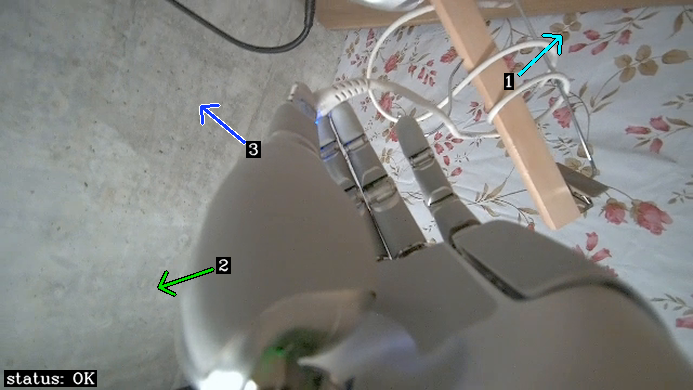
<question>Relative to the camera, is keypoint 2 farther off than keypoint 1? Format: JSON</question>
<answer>{"answer": true}</answer>
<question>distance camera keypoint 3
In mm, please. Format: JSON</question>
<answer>{"answer_mm": 762}</answer>
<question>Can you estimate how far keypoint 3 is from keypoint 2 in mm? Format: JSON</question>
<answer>{"answer_mm": 620}</answer>
